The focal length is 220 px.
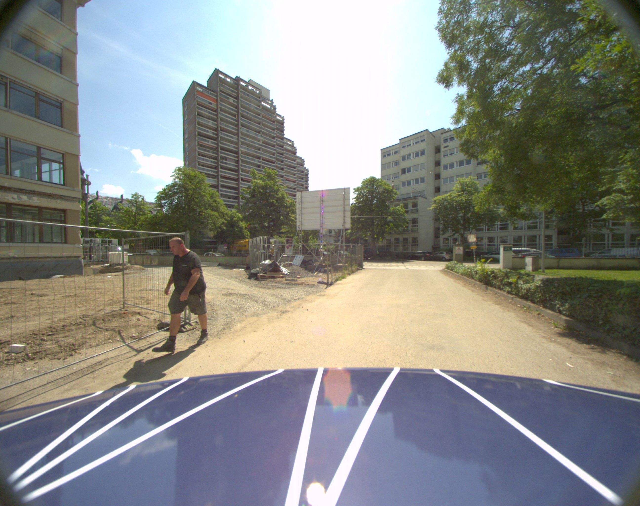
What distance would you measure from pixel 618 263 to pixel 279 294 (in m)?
21.0

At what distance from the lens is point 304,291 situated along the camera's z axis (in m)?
9.82

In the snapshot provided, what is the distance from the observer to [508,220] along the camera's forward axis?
969cm

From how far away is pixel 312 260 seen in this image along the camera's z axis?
67.9 feet

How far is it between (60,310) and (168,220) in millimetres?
24651

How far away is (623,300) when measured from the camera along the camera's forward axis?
332 cm

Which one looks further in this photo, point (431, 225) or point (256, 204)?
point (431, 225)

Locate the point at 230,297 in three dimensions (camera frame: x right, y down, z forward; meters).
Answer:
(-3.46, 1.61, 8.61)

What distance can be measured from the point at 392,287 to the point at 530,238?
47687 mm

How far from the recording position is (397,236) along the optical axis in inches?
1806

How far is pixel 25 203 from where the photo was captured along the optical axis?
14687mm

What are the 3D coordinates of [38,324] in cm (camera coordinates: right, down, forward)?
(-655, 160, 521)

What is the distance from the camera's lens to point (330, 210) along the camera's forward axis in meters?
19.7

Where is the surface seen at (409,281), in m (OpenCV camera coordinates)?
(4.55, 1.36, 11.64)

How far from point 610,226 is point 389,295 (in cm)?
5027

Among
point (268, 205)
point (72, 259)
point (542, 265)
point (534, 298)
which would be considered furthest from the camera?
point (268, 205)

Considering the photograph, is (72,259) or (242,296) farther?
(72,259)

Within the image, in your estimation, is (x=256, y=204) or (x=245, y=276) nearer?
(x=245, y=276)

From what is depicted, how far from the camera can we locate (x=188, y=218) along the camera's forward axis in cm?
2997

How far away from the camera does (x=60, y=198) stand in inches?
639

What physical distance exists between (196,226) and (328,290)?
28803 millimetres

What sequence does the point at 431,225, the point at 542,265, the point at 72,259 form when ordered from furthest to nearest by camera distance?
the point at 431,225, the point at 72,259, the point at 542,265

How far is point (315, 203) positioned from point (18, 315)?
56.5 feet
